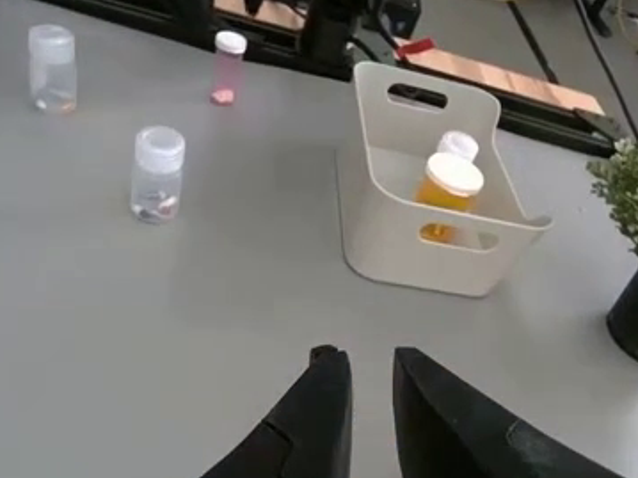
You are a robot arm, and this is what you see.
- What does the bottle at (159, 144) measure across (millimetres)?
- Approximately 31 millimetres.
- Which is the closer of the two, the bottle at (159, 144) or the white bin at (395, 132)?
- The bottle.
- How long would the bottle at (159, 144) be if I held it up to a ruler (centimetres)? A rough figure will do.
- Approximately 7 centimetres.
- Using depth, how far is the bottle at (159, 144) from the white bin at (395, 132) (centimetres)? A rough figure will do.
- Approximately 25 centimetres.
